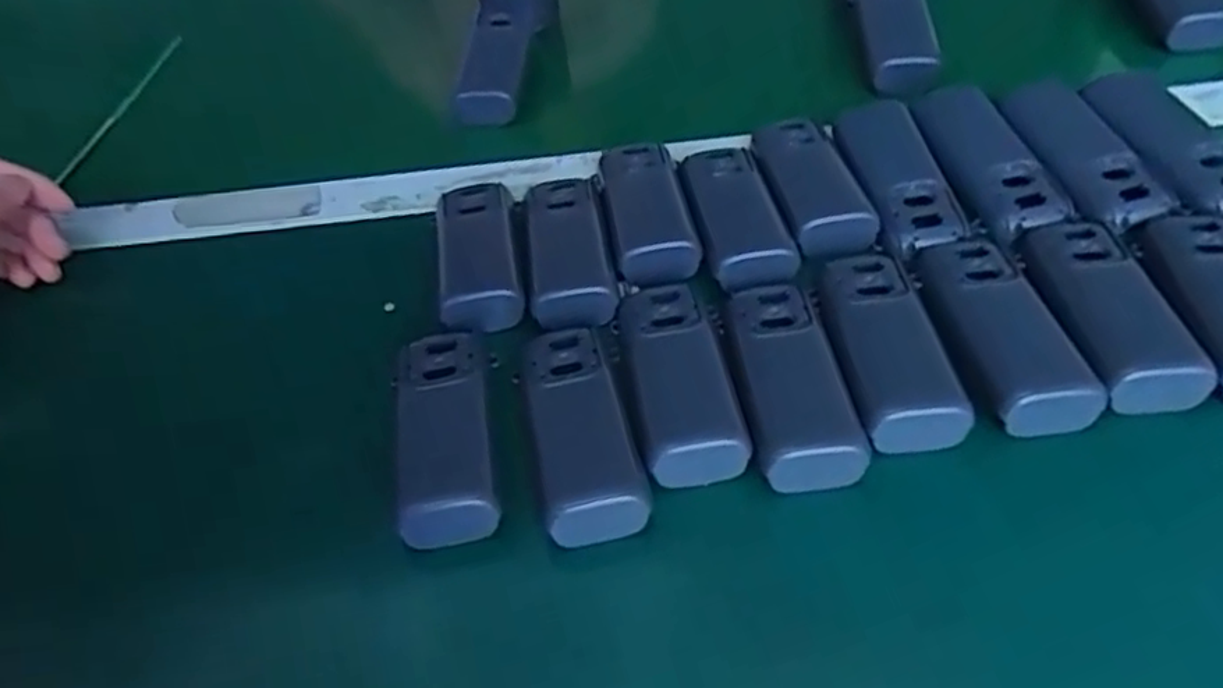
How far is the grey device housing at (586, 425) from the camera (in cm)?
35.1
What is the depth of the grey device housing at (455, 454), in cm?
35.8
